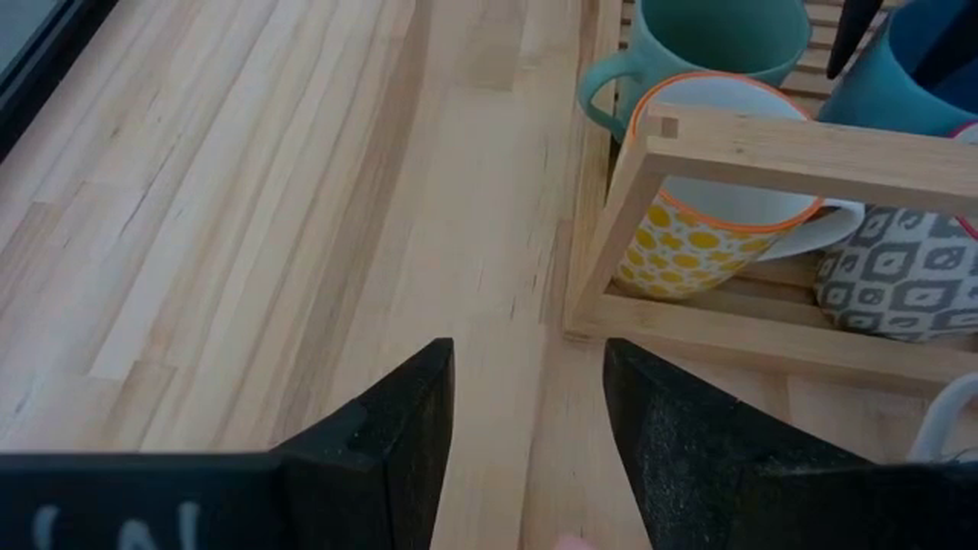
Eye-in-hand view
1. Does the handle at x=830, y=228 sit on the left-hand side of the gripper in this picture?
Nope
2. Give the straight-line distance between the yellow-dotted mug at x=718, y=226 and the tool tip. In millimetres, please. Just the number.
123
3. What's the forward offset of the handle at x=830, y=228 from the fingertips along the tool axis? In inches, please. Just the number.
5
